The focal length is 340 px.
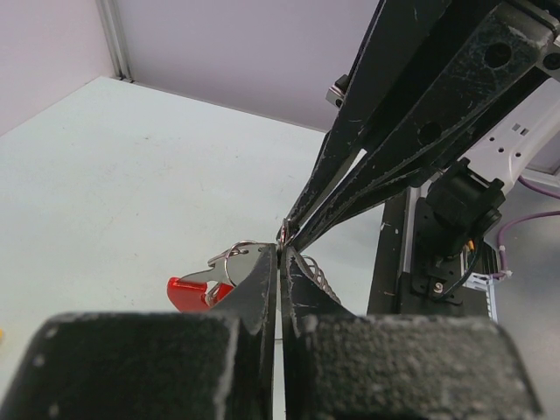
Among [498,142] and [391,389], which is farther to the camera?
[498,142]

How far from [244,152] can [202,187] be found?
0.122 meters

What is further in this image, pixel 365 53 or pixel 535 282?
pixel 535 282

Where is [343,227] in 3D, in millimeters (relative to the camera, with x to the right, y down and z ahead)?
(98, 23, 554)

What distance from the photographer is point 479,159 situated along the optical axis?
419 millimetres

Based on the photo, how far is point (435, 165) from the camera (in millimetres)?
168

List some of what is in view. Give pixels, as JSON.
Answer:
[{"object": "keyring", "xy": [211, 277]}]

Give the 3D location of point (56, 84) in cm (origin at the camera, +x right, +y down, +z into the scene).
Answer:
(-46.8, -26.5, 69.9)

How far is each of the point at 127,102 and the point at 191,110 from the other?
0.139m

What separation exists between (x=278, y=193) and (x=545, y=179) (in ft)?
1.840

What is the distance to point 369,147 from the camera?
14.4cm

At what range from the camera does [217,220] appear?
0.531 m

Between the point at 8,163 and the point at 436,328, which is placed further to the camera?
the point at 8,163

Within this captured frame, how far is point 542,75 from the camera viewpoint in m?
0.128

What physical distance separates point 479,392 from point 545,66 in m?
0.132

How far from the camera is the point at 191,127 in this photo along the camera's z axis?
2.279 feet

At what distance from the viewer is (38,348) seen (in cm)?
3.3

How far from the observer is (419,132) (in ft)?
0.430
